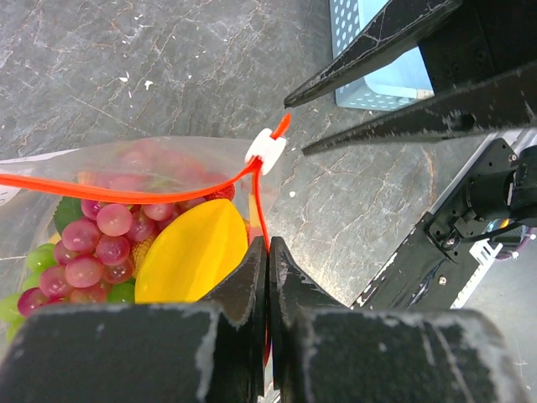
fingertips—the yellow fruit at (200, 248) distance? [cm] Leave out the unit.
5.6
